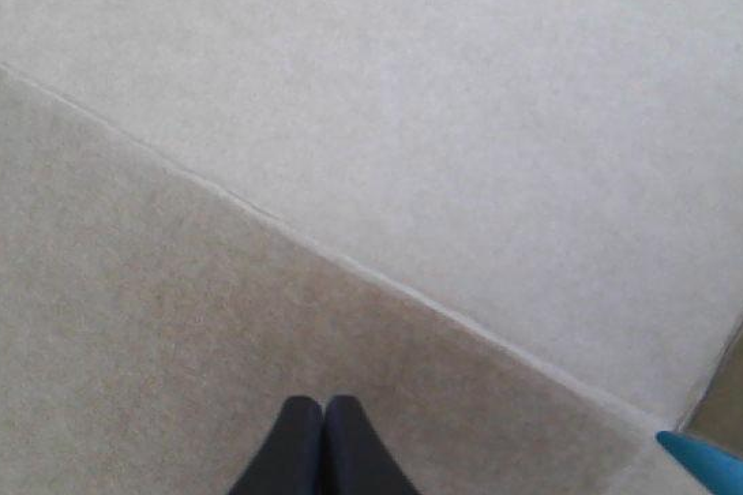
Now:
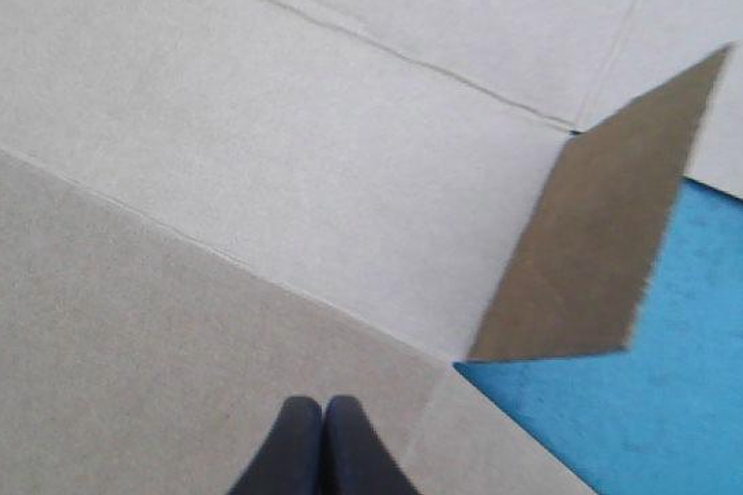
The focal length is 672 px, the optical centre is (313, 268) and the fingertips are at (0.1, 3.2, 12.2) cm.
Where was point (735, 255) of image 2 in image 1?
out of view
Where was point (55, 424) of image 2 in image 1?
[12, 430]
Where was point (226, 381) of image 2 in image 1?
[249, 405]
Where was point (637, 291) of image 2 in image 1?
out of view
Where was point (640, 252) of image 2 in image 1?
out of view
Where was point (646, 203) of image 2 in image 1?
out of view
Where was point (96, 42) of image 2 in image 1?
out of view
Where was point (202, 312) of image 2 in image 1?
[210, 295]
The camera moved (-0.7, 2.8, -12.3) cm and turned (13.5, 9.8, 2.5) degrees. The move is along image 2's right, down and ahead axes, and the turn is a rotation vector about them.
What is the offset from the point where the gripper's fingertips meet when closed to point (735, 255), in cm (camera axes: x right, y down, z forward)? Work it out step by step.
Same point in image 1: out of view, so can't triangulate
Depth by eye ≈ 25.0 cm
Right of the camera ≈ 15.5 cm
Down from the camera ≈ -0.5 cm
Offset = (right, down, depth) − fingertips = (15.5, -0.5, 25.0) − (0.1, 3.2, 12.2) = (15.4, -3.7, 12.8) cm
Between the fingers? no
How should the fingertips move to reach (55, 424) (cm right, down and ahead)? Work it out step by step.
Same point in image 1: (12, 430)
Lens distortion: small
With the camera's turn undone = (12, 430) rotated by (-13.5, -9.8, -2.5) degrees = (-167, 659)
Shift in y = 659 − 424 = 235 px
Pixels from centre = 659 − 268 = 391 px
Depth = (focal length × move down − pixels from centre × move ahead) / shift = (672 × 2.8 − 391 × (-12.3)) / 235 = (1881.6 − (-4809.3)) / 235 = 6690.9 / 235 = 28.5 cm
Right of the camera = (x − centre x) × depth / focal length = (55 − 313) × 28.5 / 672 = -10.9 cm
Down from the camera = (y − centre y) × depth / focal length = (424 − 268) × 28.5 / 672 = 6.6 cm
Offset = (right, down, depth) − fingertips = (-10.9, 6.6, 28.5) − (0.1, 3.2, 12.2) = (-11.0, 3.4, 16.3) cm
Between the fingers? no
